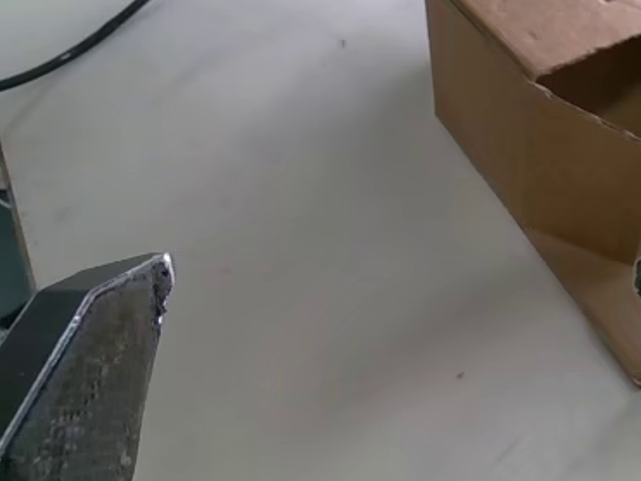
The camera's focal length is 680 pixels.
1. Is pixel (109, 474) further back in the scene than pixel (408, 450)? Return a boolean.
false
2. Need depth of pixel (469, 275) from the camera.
I'd estimate 21.1 cm.
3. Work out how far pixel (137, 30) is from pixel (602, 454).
Approximately 29.1 cm.
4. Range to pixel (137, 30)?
Depth: 34.7 cm.
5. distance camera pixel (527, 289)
Looks like 20.1 cm.
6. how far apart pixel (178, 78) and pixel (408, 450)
Around 20.6 cm.
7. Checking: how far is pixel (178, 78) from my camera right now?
That's 31.6 cm.
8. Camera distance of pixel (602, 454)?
16.7 cm from the camera.
